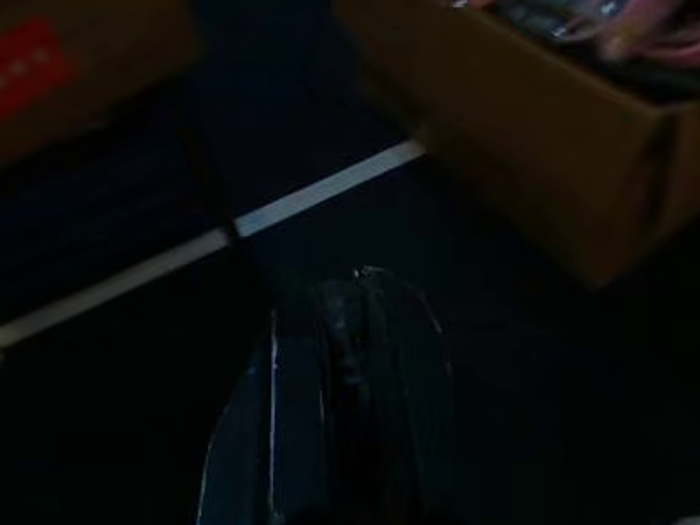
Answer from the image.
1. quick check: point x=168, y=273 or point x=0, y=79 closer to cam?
Point x=0, y=79.
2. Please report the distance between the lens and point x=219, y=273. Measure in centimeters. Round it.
About 98 cm.
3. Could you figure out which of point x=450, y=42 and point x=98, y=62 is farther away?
Point x=450, y=42.
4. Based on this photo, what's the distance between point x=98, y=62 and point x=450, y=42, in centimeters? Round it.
About 39 cm.
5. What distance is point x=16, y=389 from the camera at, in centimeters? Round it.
About 93 cm.
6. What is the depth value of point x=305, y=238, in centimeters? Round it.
About 99 cm.
